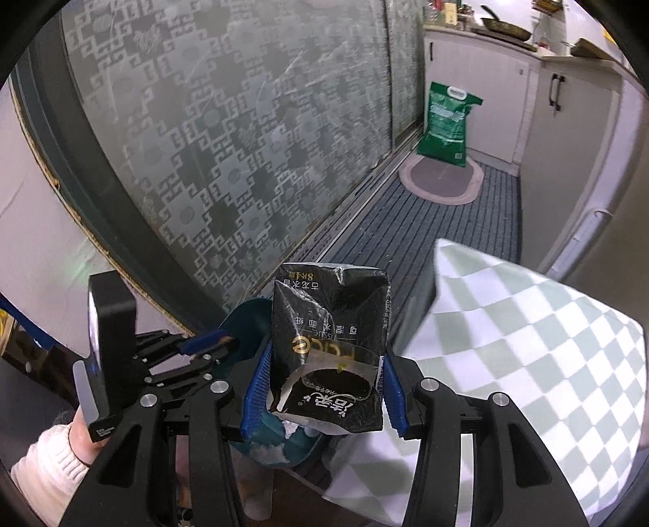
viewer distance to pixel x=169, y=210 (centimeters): 31.6
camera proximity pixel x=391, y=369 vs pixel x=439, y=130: pixel x=391, y=369
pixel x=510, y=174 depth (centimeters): 101.0
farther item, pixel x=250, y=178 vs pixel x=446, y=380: pixel x=250, y=178
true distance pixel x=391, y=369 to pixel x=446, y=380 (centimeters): 8.0
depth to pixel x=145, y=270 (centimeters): 29.8
